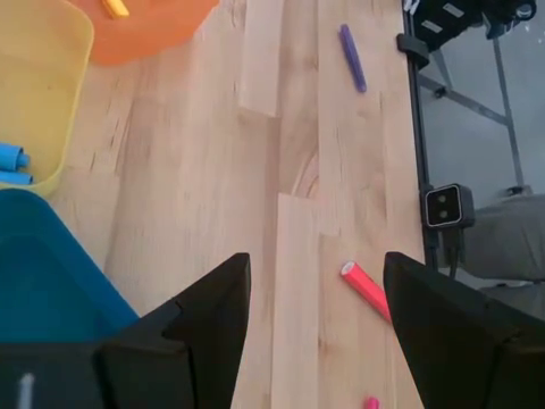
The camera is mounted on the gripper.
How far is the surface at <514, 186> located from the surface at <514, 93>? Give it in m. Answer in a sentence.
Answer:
The distance separating the surface at <514, 186> and the surface at <514, 93> is roughly 0.710 m.
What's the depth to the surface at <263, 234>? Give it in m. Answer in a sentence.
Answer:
The camera sees the surface at <263, 234> at a depth of 0.336 m.
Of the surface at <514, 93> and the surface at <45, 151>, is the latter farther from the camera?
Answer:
No.
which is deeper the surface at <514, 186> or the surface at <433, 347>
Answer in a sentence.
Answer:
Ranking the surface at <514, 186> and the surface at <433, 347> by depth, the farther comes out as the surface at <514, 186>.
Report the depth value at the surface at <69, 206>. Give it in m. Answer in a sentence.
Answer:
From the lens, the surface at <69, 206> is about 0.270 m away.
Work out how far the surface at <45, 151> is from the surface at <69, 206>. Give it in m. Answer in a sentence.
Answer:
distance from the surface at <45, 151> to the surface at <69, 206> is roughly 0.043 m
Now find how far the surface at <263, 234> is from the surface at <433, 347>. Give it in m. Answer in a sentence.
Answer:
Measured in 3D, the distance from the surface at <433, 347> to the surface at <263, 234> is 0.263 m.
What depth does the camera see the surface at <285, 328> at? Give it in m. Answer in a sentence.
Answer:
The range from the camera to the surface at <285, 328> is 0.322 m.
